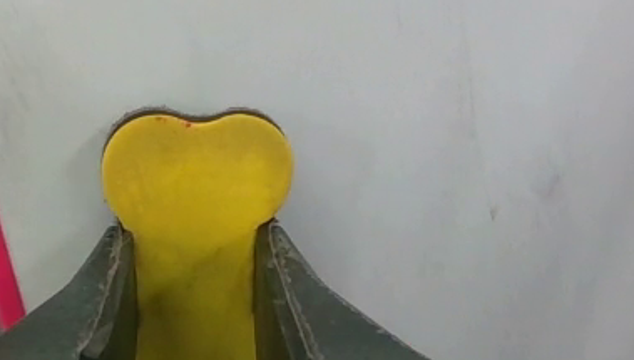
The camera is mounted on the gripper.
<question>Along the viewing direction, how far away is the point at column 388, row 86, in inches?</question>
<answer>7.4</answer>
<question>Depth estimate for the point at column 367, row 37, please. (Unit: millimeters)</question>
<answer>183</answer>
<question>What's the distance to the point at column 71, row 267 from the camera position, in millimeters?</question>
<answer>158</answer>
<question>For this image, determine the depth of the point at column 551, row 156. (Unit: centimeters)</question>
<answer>21.5</answer>
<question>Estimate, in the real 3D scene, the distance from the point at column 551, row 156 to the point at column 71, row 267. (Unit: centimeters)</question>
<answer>13.6</answer>
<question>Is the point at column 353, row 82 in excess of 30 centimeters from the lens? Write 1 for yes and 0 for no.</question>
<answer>0</answer>
